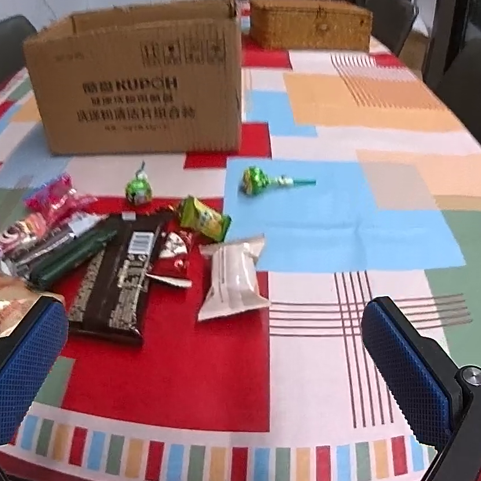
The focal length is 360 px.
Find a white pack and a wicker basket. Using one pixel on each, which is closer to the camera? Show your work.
White pack: pixel (232, 277), depth ~ 23.9 cm
Wicker basket: pixel (310, 22), depth ~ 65.8 cm
Depths: 23.9 < 65.8
Answer: white pack
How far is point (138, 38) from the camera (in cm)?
31.3
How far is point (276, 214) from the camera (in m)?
0.321
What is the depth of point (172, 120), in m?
0.372
